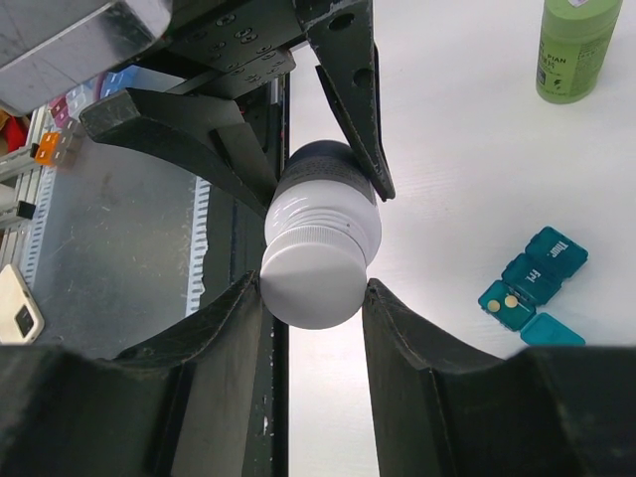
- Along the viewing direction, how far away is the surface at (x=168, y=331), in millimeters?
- 91 millimeters.
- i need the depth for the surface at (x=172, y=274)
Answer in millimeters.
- 509 millimeters.
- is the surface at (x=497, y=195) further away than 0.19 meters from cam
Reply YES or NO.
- YES.
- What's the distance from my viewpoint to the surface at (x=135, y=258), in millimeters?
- 547 millimeters.
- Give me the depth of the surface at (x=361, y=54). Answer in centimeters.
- 13.2 centimeters.
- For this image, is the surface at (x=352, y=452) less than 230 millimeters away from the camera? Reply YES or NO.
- NO.
